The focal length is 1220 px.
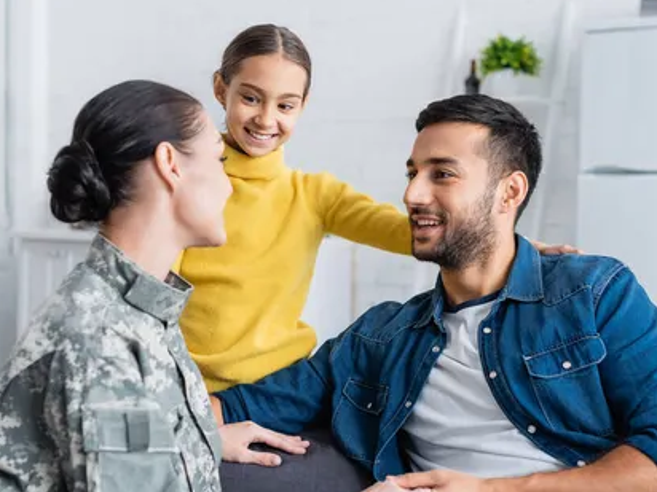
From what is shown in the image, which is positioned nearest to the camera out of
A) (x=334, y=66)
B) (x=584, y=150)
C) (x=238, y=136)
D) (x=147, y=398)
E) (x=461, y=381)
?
(x=147, y=398)

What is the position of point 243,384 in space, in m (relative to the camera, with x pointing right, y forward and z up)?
(-0.16, 2.32, -0.26)

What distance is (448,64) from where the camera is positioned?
482 centimetres

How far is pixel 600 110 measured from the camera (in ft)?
13.7

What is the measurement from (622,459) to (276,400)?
67 cm

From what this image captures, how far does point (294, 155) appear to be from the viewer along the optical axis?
525 cm

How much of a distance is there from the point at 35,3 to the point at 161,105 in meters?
4.60

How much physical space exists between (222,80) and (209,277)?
446 mm

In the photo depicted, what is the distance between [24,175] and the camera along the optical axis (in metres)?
5.90

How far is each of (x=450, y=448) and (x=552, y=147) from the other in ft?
8.65

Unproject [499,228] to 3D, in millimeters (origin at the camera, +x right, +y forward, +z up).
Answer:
(311, 2230, 32)

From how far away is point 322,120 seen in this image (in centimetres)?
515

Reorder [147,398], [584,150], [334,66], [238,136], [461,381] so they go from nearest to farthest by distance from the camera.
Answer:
1. [147,398]
2. [461,381]
3. [238,136]
4. [584,150]
5. [334,66]

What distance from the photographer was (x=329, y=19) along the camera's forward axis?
511 centimetres

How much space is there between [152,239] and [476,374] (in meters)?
0.77

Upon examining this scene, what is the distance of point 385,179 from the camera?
4962 millimetres

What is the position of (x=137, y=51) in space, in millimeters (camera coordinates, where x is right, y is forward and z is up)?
(-887, 5662, 906)

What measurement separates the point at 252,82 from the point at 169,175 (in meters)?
0.97

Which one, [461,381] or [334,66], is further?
[334,66]

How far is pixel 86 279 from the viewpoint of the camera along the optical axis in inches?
59.6

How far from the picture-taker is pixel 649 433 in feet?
6.28

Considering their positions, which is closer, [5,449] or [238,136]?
[5,449]

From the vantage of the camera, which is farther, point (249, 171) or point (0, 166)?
point (0, 166)
